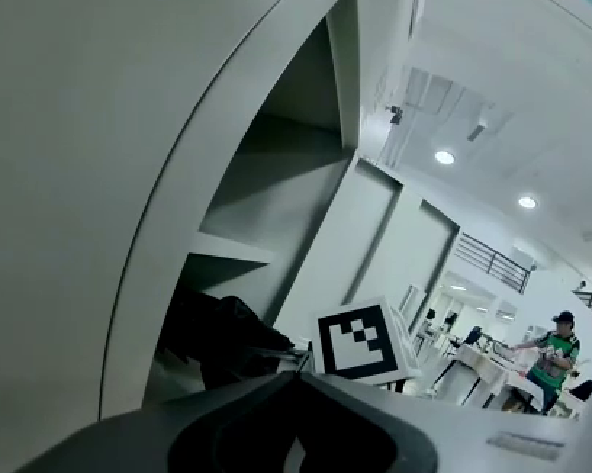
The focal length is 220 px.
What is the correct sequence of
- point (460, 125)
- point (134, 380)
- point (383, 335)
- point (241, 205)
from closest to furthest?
point (134, 380), point (383, 335), point (241, 205), point (460, 125)

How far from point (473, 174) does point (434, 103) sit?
1.688 meters

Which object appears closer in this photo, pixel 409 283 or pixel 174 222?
pixel 174 222

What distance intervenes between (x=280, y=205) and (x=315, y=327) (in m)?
0.242

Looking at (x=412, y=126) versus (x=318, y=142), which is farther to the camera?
(x=412, y=126)

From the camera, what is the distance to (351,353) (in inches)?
5.48

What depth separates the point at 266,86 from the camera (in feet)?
0.302

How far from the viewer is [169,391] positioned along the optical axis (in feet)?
0.665

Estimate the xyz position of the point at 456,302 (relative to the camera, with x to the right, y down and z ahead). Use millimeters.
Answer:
(3902, 1481, 4450)

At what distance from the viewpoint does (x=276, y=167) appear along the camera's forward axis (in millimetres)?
380

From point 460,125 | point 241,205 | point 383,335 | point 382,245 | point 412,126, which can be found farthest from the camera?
point 412,126

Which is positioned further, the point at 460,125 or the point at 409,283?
the point at 460,125

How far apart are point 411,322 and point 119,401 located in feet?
1.369

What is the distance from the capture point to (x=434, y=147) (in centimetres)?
436.1

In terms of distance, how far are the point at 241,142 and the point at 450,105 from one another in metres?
4.971

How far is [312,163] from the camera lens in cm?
36.5

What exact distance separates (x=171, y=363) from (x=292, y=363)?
8.20 inches

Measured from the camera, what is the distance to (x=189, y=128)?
2.66 inches

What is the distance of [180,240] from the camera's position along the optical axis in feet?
0.277

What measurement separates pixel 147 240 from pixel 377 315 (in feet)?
0.499

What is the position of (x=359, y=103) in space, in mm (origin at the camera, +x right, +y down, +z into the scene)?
(72, -157, 238)

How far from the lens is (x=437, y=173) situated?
4607 millimetres

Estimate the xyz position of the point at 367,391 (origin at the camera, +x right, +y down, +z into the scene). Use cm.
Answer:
(3.1, 6.4, 7.5)
